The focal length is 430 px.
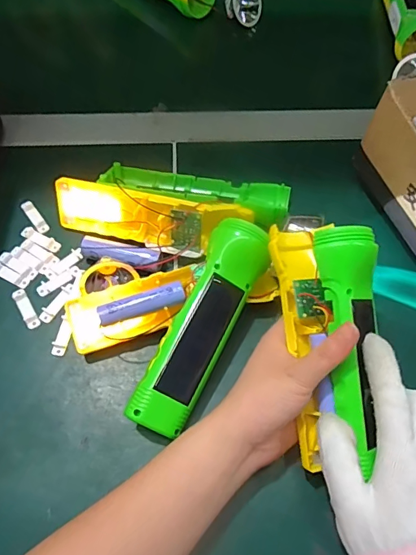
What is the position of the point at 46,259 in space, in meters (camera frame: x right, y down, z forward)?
(-0.135, -0.014, 0.373)

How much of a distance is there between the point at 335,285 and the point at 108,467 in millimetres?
199

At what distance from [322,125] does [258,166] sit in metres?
0.079

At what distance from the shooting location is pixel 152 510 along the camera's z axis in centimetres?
24.0

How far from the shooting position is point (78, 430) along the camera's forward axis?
0.310m

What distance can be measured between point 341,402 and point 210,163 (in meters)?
0.274

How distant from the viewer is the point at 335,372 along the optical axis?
0.261 m

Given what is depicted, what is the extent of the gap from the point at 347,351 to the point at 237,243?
12.5 cm

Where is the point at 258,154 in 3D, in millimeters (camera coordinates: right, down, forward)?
(53, -124, 450)

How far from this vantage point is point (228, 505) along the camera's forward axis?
28.5 centimetres

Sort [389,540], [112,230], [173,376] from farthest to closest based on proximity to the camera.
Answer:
1. [112,230]
2. [173,376]
3. [389,540]

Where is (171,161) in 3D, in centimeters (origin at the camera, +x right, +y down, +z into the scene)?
(-3.4, -11.0, 42.8)

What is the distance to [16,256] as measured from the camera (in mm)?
377

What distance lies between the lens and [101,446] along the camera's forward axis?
11.98 inches

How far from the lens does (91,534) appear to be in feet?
0.764

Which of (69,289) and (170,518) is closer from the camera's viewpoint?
(170,518)

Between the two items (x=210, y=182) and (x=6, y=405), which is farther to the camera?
(x=210, y=182)

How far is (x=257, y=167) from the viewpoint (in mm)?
445

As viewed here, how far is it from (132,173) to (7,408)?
0.224 m

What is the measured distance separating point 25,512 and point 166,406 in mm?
117

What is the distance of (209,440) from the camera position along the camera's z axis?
0.837 feet

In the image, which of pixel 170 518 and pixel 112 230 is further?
pixel 112 230

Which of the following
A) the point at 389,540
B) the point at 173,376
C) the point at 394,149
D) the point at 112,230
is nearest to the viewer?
the point at 389,540
